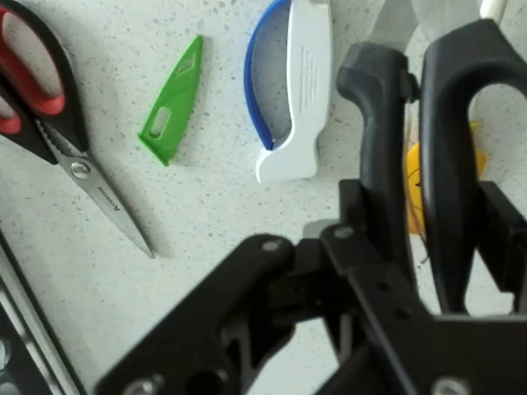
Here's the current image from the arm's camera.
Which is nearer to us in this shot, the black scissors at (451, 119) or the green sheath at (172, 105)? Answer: the black scissors
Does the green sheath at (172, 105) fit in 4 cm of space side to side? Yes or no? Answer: yes
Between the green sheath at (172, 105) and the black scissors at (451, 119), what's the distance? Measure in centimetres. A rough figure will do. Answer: roughly 24 cm
